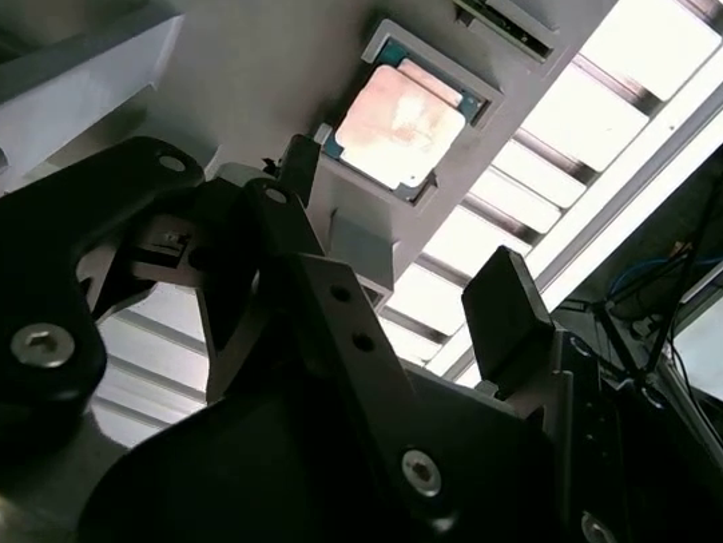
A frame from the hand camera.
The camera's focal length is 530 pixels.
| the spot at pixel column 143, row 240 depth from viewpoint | 9.7 centimeters. |
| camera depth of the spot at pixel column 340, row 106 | 22.3 centimeters. |
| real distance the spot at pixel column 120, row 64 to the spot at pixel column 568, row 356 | 16.1 centimeters. |
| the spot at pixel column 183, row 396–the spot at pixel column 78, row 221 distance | 28.2 centimeters. |
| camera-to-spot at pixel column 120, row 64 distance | 17.1 centimeters. |
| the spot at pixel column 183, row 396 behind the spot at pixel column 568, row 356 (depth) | 23.0 centimeters. |
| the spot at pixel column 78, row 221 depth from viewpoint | 8.0 centimeters. |
